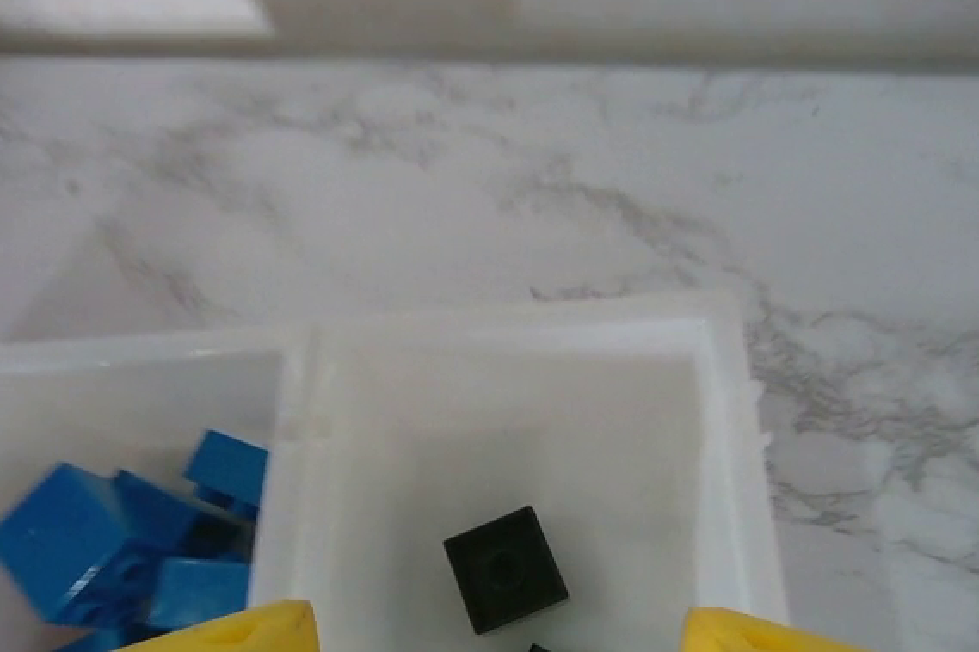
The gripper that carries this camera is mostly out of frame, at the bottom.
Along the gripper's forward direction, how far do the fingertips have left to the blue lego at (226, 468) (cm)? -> 13.0cm
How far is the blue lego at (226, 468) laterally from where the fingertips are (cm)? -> 9.6cm to the left
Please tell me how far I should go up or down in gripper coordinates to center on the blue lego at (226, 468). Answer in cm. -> 5.5cm down
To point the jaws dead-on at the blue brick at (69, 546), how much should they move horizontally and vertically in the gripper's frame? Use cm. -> 12.8cm to the left, 5.7cm down
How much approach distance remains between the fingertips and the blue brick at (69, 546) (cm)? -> 9.0cm
